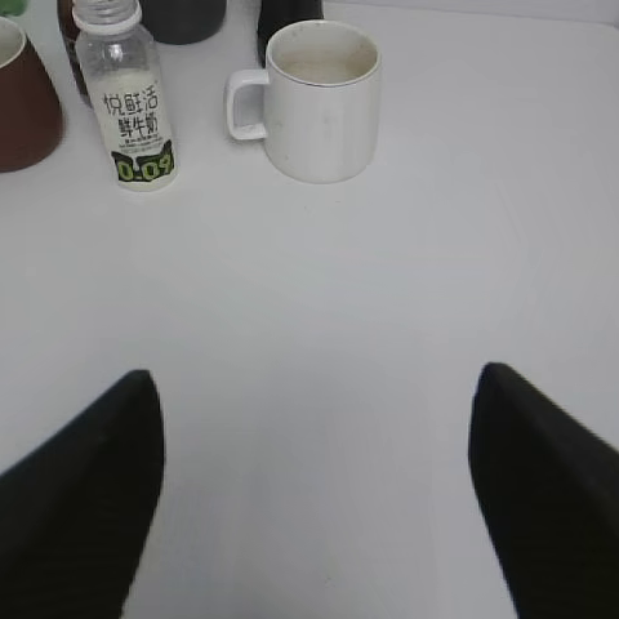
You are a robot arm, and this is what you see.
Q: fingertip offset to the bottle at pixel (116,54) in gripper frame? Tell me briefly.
Shift 11.8 centimetres left, 4.1 centimetres up and 31.4 centimetres forward.
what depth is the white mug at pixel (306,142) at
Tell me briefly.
It's 45.8 centimetres away.
